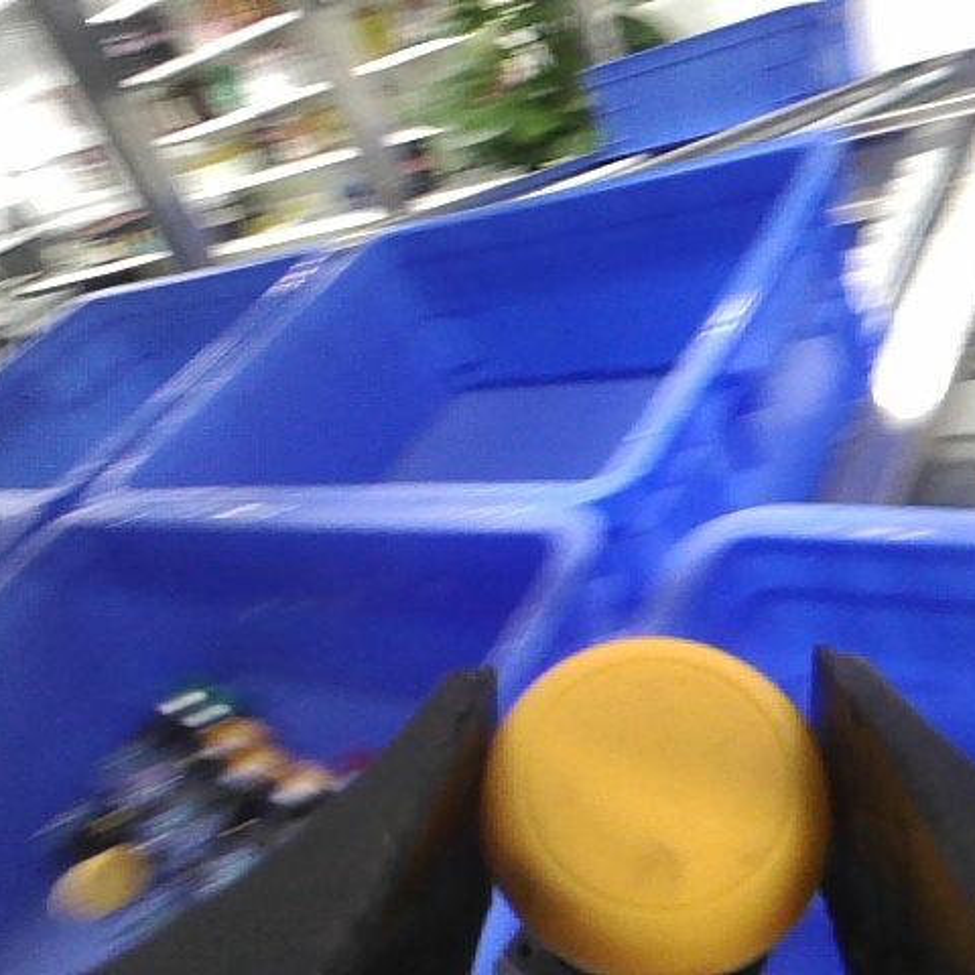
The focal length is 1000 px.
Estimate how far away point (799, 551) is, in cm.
36.1
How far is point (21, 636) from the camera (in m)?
0.60
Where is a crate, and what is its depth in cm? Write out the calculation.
Pixel: (685, 90)
Opposite edges: (596, 117), (843, 41)
Apparent size = sqrt((843 - 596)**2 + (117 - 41)**2) = 258 px
Real size ~ 44.1 cm
Distance = focal length * real size / apparent size = 1000 * 44.1 / 258 = 170.9 cm
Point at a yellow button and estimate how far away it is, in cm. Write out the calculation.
Pixel: (657, 821)
Opposite edges: (486, 806), (827, 806)
Apparent size = 827 - 486 = 341 px
Real size ~ 3.5 cm
Distance = focal length * real size / apparent size = 1000 * 3.5 / 341 = 10.3 cm
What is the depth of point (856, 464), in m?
0.60
